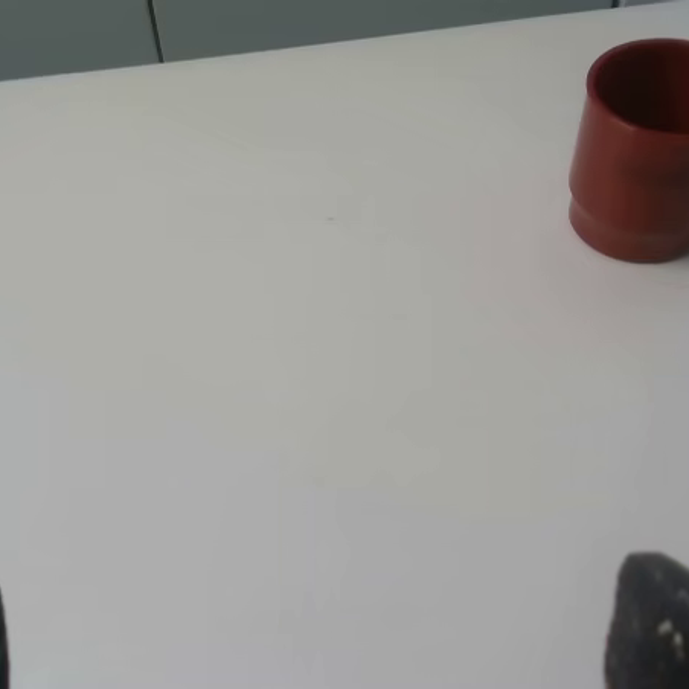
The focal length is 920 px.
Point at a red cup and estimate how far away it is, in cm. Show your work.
Pixel: (660, 144)
Edges: (640, 262), (680, 40)
Apparent size = √((680 - 640)² + (262 - 40)²) = 226 px
Physical size ≈ 11.2 cm
Depth = focal length × physical size / apparent size = 920 × 11.2 / 226 = 45.6 cm
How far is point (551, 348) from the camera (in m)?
0.466
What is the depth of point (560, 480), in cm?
41.9
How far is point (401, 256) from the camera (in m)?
0.513
